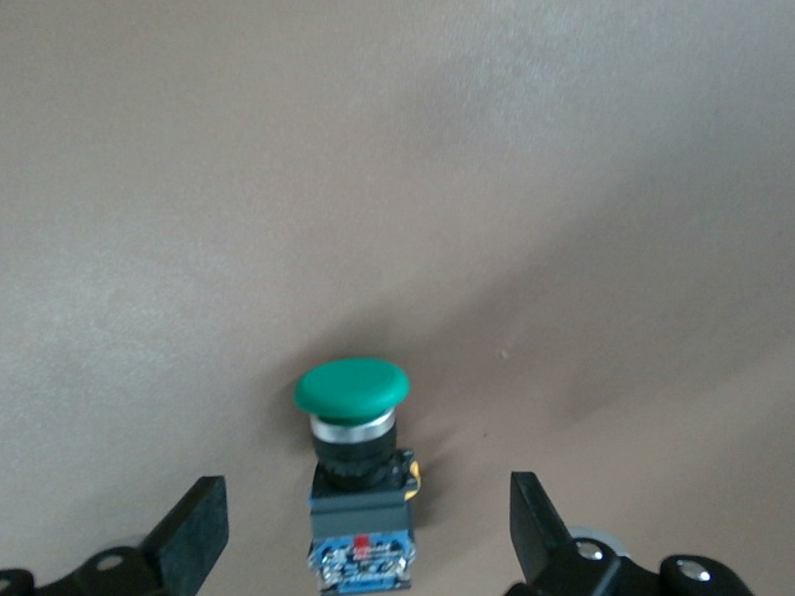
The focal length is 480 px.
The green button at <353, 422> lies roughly 2.5 cm from the fingertips.
